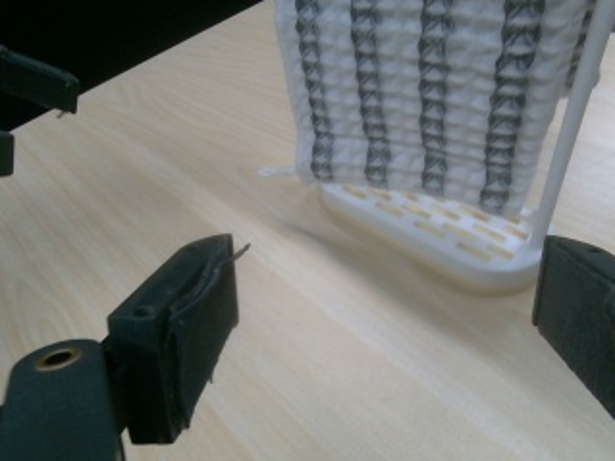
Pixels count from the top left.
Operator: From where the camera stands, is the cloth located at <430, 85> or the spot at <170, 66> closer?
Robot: The cloth located at <430, 85>
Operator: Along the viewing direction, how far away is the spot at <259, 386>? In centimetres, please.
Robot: Around 23.2 cm
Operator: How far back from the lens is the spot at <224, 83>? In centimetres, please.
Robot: Around 46.6 cm
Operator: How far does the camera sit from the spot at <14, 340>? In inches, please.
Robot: Around 11.5 in
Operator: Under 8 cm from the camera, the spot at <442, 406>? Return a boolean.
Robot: False
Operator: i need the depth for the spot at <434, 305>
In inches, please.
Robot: Around 9.4 in
